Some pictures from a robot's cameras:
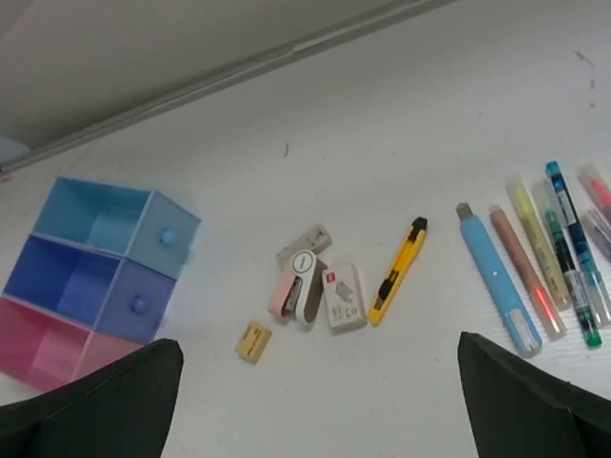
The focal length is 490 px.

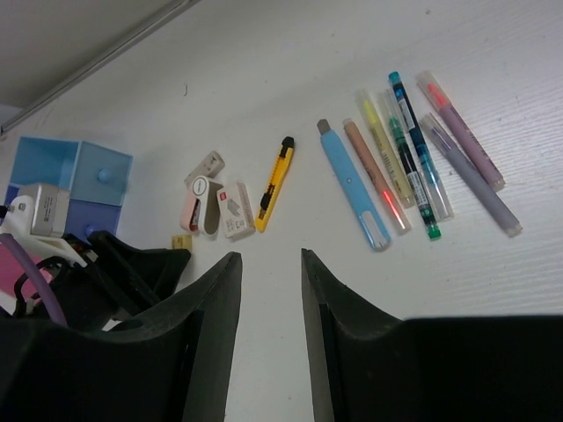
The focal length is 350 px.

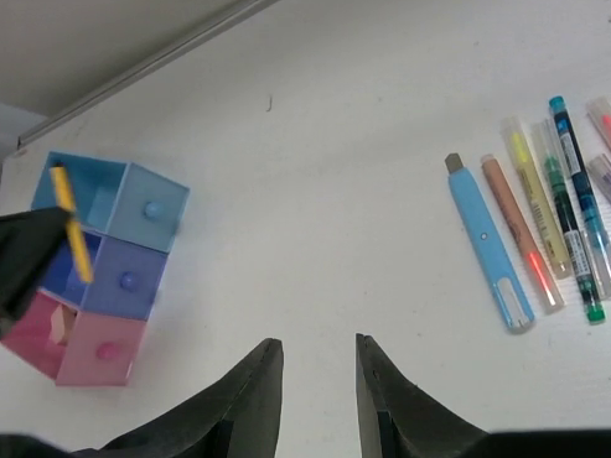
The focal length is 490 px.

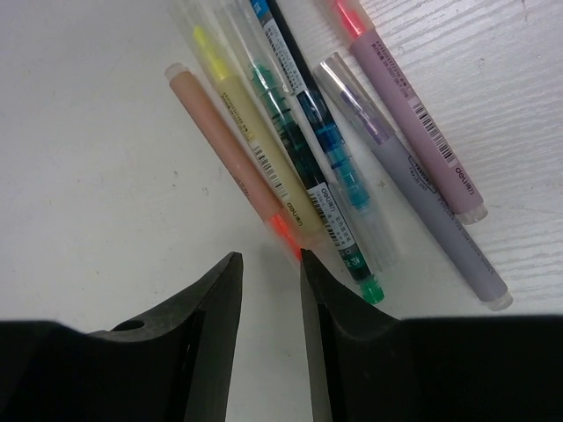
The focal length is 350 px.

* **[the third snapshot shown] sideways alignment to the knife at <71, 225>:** 6.9in left.
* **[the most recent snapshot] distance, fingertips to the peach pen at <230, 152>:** 2.0in.
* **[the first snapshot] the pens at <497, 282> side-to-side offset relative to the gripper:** 5.3in right.
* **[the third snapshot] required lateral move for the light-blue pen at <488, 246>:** Right.
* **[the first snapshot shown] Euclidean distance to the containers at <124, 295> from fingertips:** 15.2in.
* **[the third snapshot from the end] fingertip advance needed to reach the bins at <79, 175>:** 9.2in.
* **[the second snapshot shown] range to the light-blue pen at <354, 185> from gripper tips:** 7.5in.
